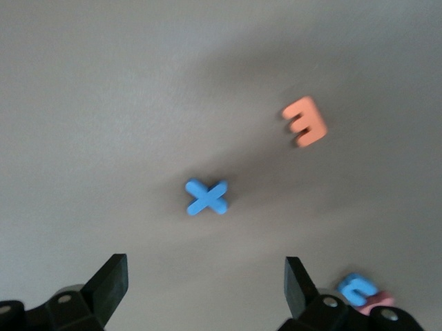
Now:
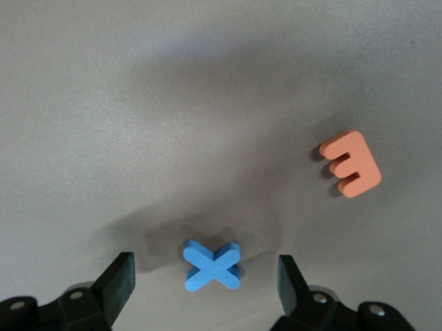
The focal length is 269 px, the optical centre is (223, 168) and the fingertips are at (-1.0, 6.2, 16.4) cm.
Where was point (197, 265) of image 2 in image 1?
[196, 195]
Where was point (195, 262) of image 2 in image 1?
[194, 193]
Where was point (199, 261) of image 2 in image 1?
[197, 192]
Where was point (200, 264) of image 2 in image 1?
[198, 195]
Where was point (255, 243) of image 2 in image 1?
[238, 181]
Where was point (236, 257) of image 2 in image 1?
[224, 190]
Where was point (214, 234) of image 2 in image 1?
[208, 173]
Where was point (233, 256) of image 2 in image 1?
[222, 189]
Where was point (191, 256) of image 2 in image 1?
[191, 189]
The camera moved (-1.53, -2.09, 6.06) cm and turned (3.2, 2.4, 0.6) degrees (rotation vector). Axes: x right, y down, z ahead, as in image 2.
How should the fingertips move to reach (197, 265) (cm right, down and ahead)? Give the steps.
Same point in image 1: (196, 195)
Lens distortion: small
Corrected for the turn = (196, 195) rotated by (-3.2, -2.4, -0.6) degrees = (185, 211)
Shift in y = 211 − 265 = -54 px
Pixels from centre = 211 − 168 = 43 px
Depth = (focal length × move down − pixels from centre × move ahead) / shift = (269 × (-2.09) − 43 × 6.06) / (-54) = (-562.21 − 260.58) / (-54) = -822.79 / (-54) = 15.2 cm
Right of the camera = (x − centre x) × depth / focal length = (197 − 223) × 15.2 / 269 = -1.5 cm
Down from the camera = (y − centre y) × depth / focal length = (265 − 168) × 15.2 / 269 = 5.5 cm
From the fingertips = (right, down, depth) − fingertips = (-1.5, 5.5, 15.2) − (-1.0, 6.2, 16.4) = (-0.5, -0.7, -1.2) cm
Would the fingertips close on that exact spot? yes
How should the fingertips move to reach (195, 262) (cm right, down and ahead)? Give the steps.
Same point in image 1: (194, 193)
Lens distortion: small
Corrected for the turn = (194, 193) rotated by (-3.2, -2.4, -0.6) degrees = (183, 209)
Shift in y = 209 − 262 = -53 px
Pixels from centre = 209 − 168 = 41 px
Depth = (focal length × move down − pixels from centre × move ahead) / shift = (269 × (-2.09) − 41 × 6.06) / (-53) = (-562.21 − 248.46) / (-53) = -810.67 / (-53) = 15.3 cm
Right of the camera = (x − centre x) × depth / focal length = (195 − 223) × 15.3 / 269 = -1.6 cm
Down from the camera = (y − centre y) × depth / focal length = (262 − 168) × 15.3 / 269 = 5.3 cm
From the fingertips = (right, down, depth) − fingertips = (-1.6, 5.3, 15.3) − (-1.0, 6.2, 16.4) = (-0.6, -0.9, -1.1) cm
Would the fingertips close on that exact spot? yes
